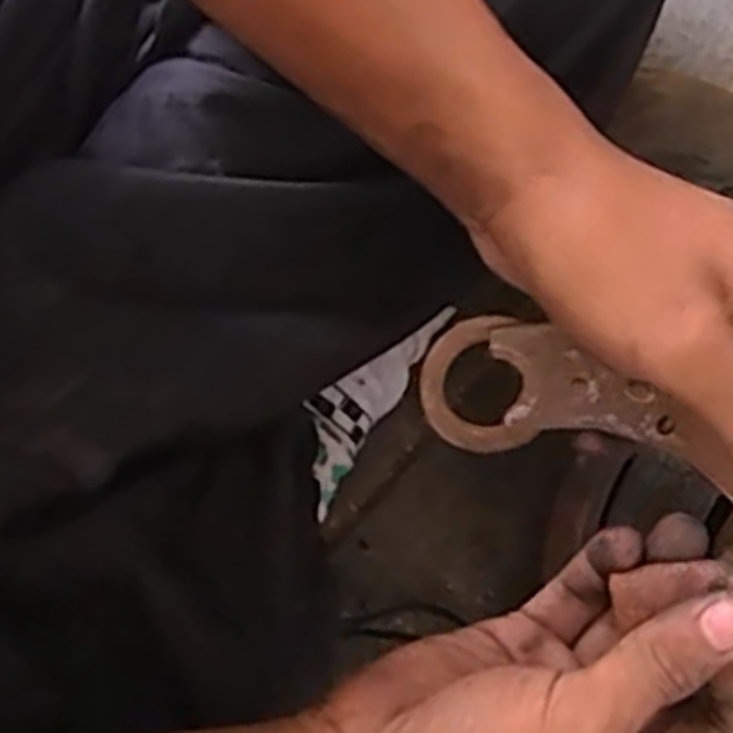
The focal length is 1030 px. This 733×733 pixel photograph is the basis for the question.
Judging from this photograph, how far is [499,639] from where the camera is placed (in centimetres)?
32.8

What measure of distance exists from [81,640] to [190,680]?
0.129ft

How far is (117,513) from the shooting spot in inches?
14.20

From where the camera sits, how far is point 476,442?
330mm

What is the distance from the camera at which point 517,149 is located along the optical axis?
28.5cm

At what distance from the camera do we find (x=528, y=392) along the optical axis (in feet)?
1.055

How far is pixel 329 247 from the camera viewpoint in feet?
1.218

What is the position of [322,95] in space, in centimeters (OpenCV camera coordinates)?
(-1.3, -8.3, 32.3)

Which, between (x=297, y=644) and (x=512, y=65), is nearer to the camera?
(x=512, y=65)

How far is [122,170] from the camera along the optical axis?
37.7 centimetres

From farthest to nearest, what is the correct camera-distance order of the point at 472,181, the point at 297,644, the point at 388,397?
1. the point at 388,397
2. the point at 297,644
3. the point at 472,181

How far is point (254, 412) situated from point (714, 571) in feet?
0.551

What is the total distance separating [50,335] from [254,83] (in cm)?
11.1

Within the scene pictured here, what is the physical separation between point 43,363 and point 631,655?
216 millimetres

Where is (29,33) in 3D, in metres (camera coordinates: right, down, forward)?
(-0.122, -0.121, 0.388)

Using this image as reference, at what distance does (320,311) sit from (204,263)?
44mm

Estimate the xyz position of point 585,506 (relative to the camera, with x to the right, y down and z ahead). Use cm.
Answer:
(8.9, 5.7, 41.5)

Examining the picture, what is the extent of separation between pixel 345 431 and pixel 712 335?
0.209 meters

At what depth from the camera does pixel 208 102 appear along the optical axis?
36.8 centimetres

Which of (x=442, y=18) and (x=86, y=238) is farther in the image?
(x=86, y=238)

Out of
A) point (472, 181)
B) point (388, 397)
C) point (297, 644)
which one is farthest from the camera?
point (388, 397)

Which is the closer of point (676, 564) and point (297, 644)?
point (676, 564)

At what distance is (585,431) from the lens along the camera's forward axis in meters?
0.326
